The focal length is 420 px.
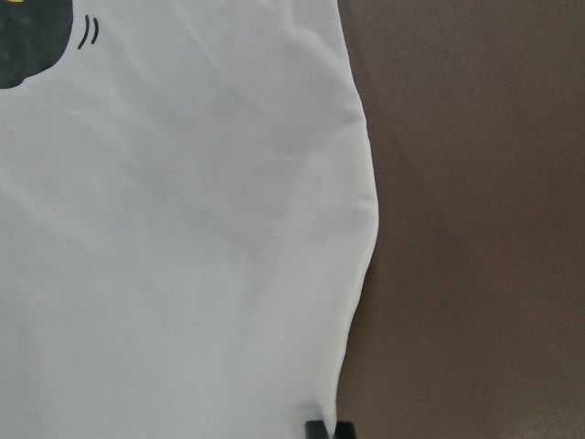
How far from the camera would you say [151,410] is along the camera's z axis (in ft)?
0.825

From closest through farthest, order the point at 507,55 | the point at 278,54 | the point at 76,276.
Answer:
the point at 507,55
the point at 278,54
the point at 76,276

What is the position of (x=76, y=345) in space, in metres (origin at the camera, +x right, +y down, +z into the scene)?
(-0.135, 0.079, 0.263)

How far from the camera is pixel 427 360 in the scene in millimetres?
221

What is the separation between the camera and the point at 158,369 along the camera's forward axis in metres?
0.251

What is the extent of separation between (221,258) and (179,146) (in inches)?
2.82

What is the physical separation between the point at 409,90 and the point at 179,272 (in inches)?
6.55

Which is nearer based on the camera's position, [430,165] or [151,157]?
[430,165]

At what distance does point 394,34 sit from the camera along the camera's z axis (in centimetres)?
23.0

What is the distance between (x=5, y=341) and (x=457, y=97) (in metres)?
0.313

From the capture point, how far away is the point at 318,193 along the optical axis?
235 mm

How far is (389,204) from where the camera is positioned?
228 millimetres

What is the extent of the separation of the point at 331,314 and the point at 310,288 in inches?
0.70

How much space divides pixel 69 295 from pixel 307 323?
15.3 cm

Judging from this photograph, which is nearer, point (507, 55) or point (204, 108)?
point (507, 55)

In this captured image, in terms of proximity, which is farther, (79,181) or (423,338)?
(79,181)

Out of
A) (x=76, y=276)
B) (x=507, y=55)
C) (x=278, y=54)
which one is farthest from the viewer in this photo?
(x=76, y=276)

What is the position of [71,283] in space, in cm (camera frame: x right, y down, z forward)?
(-13.9, 4.1, 26.5)

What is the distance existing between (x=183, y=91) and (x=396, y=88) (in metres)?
0.124

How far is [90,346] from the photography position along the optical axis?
0.261m

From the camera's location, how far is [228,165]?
24.7 centimetres

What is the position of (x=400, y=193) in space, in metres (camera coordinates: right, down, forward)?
(0.057, -0.013, 0.227)

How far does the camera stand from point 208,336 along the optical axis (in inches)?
9.67
